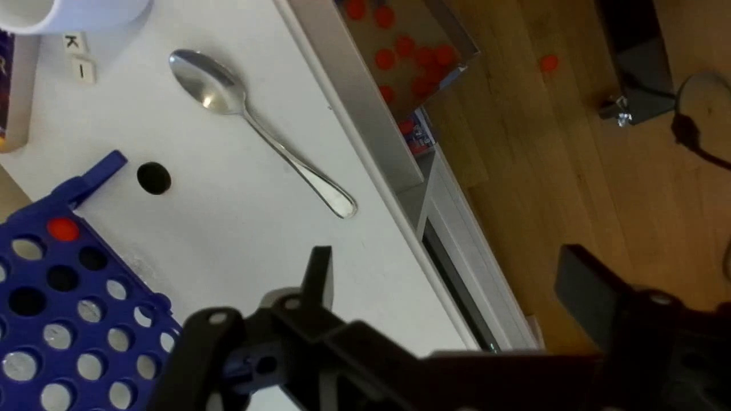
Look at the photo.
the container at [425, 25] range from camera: 70.4 cm
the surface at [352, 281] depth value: 40.9 cm
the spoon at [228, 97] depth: 35.4 cm
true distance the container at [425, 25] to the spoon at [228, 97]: 46.2 cm
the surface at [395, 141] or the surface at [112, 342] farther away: the surface at [395, 141]
